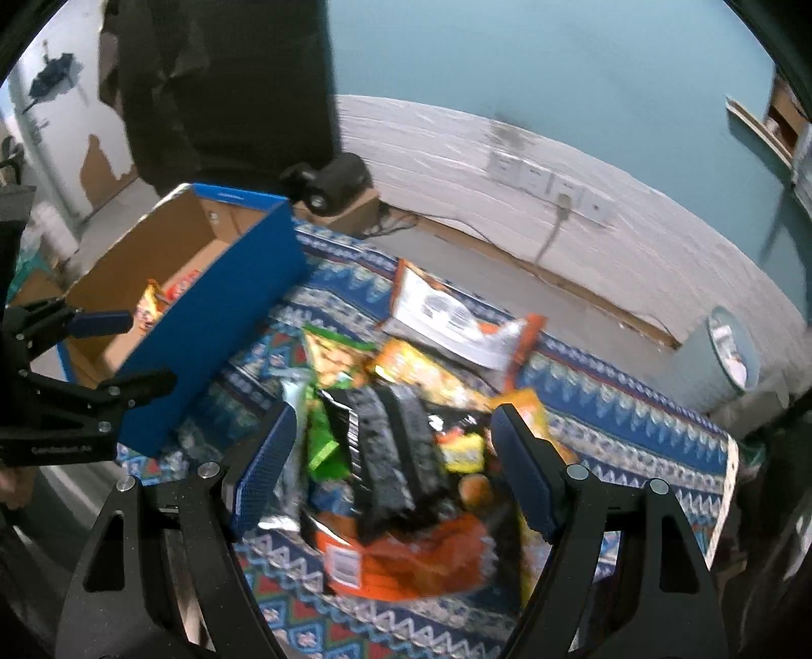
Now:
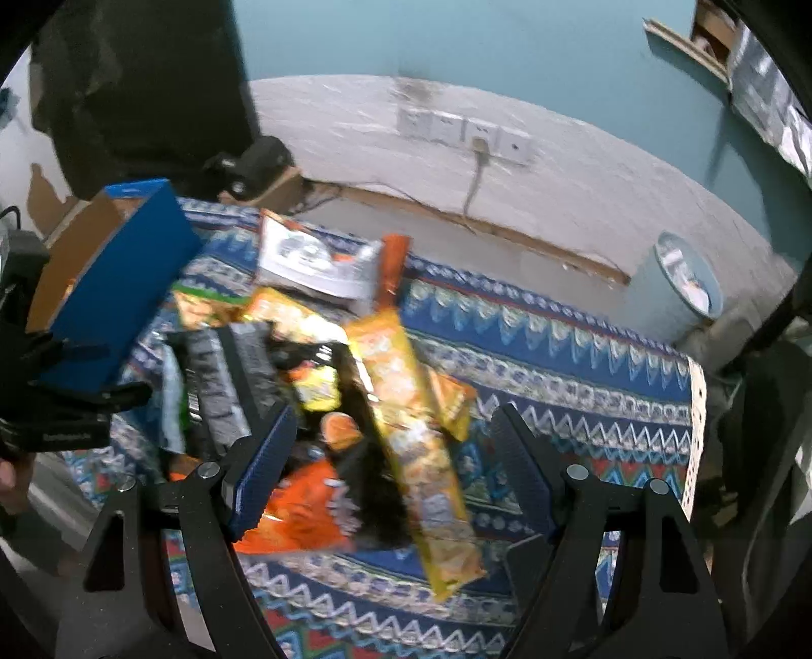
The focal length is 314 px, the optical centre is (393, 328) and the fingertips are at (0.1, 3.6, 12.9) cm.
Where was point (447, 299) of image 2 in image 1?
[560, 372]
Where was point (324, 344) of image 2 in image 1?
[469, 412]
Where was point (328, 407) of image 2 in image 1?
[470, 470]
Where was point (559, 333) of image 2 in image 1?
[640, 411]
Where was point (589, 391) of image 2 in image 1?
[654, 460]
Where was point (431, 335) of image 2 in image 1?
[545, 405]
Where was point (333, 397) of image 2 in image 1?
[477, 462]
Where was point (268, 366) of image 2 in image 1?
[427, 432]
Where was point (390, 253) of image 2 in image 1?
[529, 330]
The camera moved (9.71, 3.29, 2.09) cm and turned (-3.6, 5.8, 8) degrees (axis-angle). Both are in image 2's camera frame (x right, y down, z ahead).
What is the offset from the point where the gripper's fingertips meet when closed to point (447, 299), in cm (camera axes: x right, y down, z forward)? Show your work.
Same point in image 1: (560, 372)
Lens distortion: too large to triangulate
Depth ~ 29.1 cm
Right of the camera = (x - centre x) * depth / focal length = (447 - 393) * 29.1 / 314 = 5.0 cm
Down from the camera = (y - centre y) * depth / focal length = (299 - 328) * 29.1 / 314 = -2.7 cm
From the fingertips = (right, down, depth) - fingertips = (5.0, -2.7, 29.1) - (0.1, 3.6, 12.9) = (4.9, -6.3, 16.2) cm
Between the fingers? no
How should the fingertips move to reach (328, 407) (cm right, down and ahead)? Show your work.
Same point in image 1: (470, 470)
Lens distortion: too large to triangulate
Depth ~ 21.2 cm
Right of the camera ~ -4.6 cm
Down from the camera ~ 5.6 cm
From the fingertips = (right, down, depth) - fingertips = (-4.6, 5.6, 21.2) - (0.1, 3.6, 12.9) = (-4.7, 2.0, 8.3) cm
Between the fingers? no
